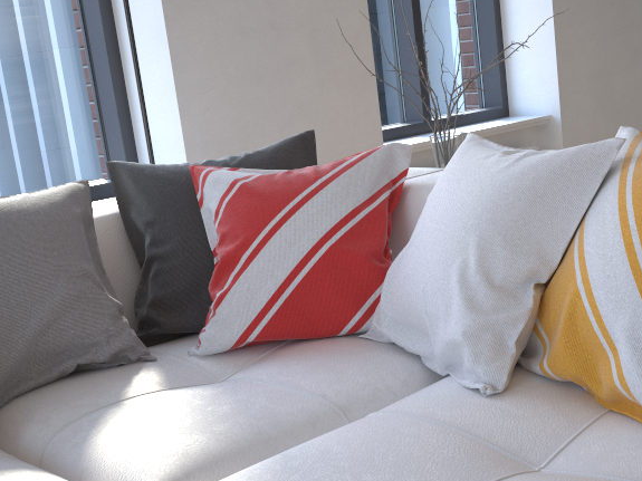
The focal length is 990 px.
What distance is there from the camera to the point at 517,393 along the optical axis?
1661mm

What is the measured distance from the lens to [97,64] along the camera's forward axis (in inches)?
154

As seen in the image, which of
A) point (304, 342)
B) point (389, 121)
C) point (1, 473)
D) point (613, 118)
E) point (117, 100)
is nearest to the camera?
point (1, 473)

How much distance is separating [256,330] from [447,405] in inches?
23.6

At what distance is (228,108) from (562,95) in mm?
2117

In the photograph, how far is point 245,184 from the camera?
89.2 inches

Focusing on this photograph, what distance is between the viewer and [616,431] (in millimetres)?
1483

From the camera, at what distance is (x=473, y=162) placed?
6.36 feet

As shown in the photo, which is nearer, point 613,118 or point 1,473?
point 1,473

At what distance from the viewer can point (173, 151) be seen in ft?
12.2

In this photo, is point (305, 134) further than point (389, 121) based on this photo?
No

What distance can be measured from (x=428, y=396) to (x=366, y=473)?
324 millimetres

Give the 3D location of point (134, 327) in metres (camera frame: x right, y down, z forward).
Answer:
(-0.45, 0.21, 2.43)

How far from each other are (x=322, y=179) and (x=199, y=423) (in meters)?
0.71

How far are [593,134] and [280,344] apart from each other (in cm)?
362

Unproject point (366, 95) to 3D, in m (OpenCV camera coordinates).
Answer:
(0.20, -0.62, 4.24)

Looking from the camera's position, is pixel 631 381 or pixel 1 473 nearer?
pixel 631 381

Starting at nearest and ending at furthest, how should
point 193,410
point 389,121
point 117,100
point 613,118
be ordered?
point 193,410 < point 117,100 < point 389,121 < point 613,118

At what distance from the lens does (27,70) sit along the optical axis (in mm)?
3766

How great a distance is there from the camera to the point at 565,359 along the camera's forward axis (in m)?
1.62

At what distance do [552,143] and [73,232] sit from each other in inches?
138

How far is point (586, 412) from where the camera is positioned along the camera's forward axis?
1571 mm

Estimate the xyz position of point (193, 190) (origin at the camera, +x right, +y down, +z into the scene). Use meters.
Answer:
(-0.30, -0.12, 2.41)
